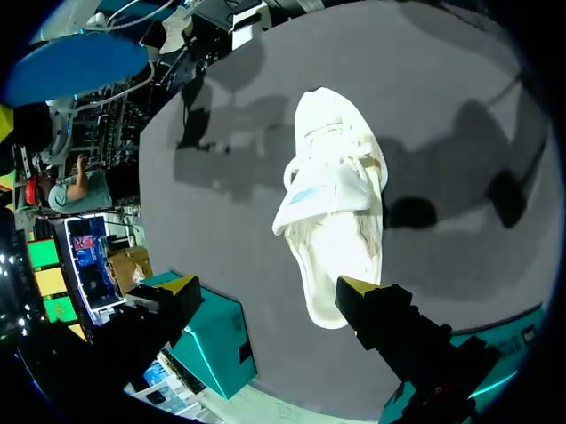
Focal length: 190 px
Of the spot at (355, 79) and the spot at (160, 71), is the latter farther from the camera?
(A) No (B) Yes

B

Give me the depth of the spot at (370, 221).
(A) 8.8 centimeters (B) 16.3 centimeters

B

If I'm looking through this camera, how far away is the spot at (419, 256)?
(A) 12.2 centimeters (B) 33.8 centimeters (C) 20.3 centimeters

C

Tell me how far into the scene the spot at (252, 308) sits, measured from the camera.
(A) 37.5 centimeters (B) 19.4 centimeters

A

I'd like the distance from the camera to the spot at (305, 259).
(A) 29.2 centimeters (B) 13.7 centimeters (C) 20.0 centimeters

C

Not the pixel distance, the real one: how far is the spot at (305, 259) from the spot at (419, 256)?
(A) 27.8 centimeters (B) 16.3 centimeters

B

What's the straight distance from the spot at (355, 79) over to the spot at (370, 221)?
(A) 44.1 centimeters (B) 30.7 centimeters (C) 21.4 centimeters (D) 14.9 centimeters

C

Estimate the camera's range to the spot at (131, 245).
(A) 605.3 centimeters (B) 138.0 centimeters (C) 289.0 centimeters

C

